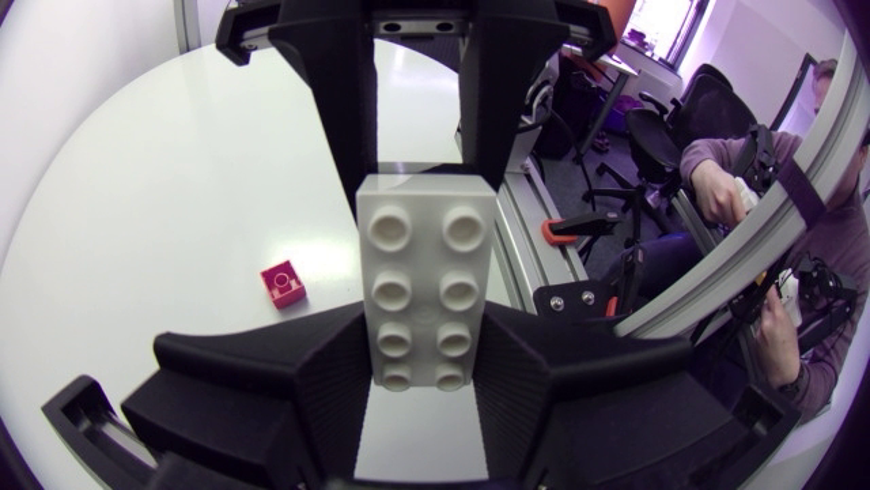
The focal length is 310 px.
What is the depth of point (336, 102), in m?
0.084
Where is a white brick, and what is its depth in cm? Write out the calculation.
Location: (423, 294)
Endpoints: (363, 282), (487, 282)
Apparent size = 487 − 363 = 124 px
Actual size ≈ 3.3 cm
Depth = focal length × actual size ÷ apparent size = 310 × 3.3 ÷ 124 = 8.2 cm
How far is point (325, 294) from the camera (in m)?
0.267
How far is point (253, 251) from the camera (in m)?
0.278
